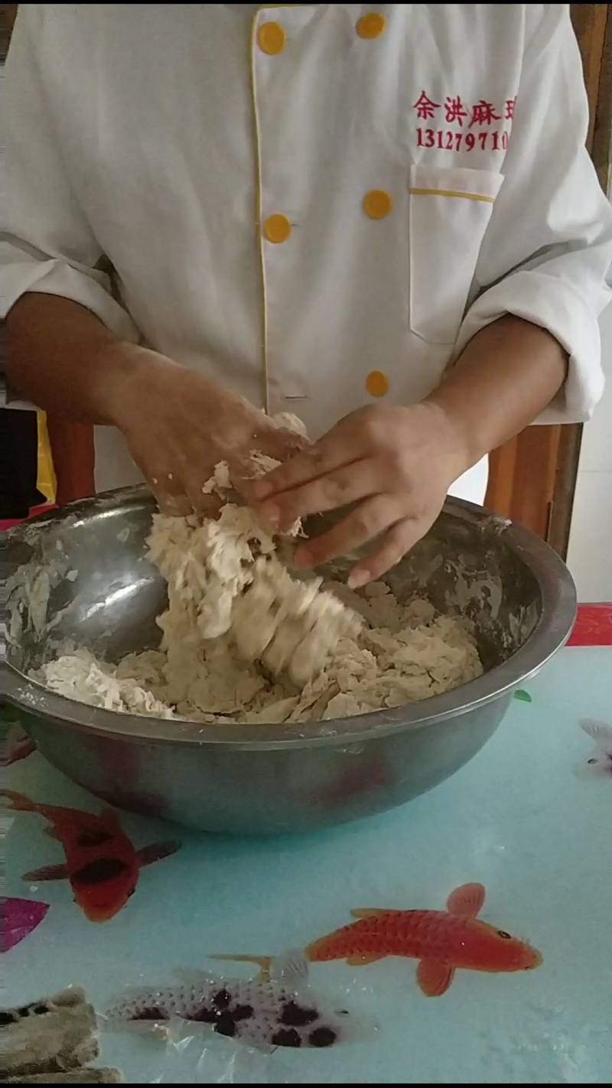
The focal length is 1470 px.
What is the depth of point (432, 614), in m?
1.218
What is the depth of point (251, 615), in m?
1.116
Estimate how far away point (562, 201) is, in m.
1.204
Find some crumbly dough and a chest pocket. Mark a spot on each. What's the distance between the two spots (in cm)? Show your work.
Crumbly dough: pixel (268, 634), depth: about 111.3 cm
Chest pocket: pixel (446, 244), depth: about 121.9 cm
Offset in the image plane: about 35.0 cm
Depth offset = 121.9 - 111.3 = 10.6 cm
Straight-line distance = sqrt(offset in the image plane^2 + depth offset^2) = sqrt(35.0^2 + 10.6^2) = 36.6 cm
